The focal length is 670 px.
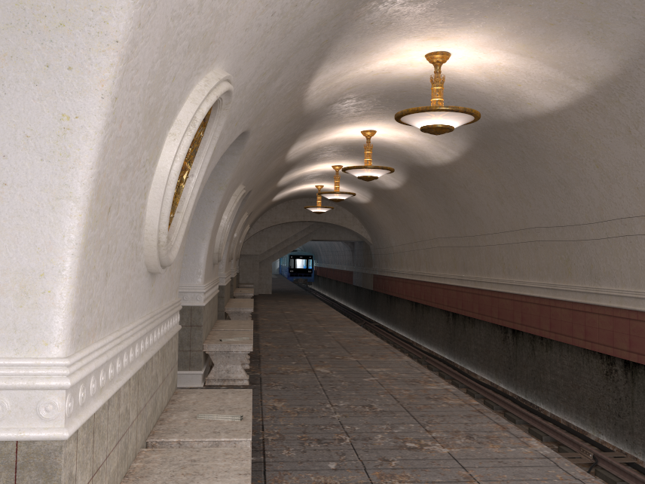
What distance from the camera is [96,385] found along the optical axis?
2.63 metres

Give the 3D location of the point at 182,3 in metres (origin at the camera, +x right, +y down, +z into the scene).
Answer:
(-0.52, -0.89, 2.46)

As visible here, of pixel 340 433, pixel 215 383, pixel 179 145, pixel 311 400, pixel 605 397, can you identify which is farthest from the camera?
pixel 605 397

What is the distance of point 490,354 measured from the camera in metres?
14.3

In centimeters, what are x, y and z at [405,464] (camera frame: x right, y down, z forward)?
(64, 171, 520)

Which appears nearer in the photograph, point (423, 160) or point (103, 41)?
point (103, 41)

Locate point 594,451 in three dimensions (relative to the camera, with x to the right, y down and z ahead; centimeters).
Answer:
(345, 266, 852)

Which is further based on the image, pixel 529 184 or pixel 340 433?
pixel 529 184

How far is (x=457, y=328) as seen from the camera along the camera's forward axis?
1675cm

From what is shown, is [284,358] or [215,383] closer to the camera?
[215,383]

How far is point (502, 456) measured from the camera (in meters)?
5.44

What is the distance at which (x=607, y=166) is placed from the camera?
8504 mm

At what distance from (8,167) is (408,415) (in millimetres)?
5397

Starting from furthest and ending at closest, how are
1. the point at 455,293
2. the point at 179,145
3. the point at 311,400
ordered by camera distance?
the point at 455,293 > the point at 311,400 > the point at 179,145

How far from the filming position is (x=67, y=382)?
2175mm

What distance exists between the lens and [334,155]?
614 inches

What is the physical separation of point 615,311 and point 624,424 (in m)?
1.53

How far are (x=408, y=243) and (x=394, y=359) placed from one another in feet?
35.5

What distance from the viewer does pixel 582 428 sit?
1032 cm

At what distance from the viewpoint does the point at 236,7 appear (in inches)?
128

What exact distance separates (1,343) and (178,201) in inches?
85.5

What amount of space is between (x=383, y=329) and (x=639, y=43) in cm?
1926

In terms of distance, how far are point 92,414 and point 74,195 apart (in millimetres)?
848
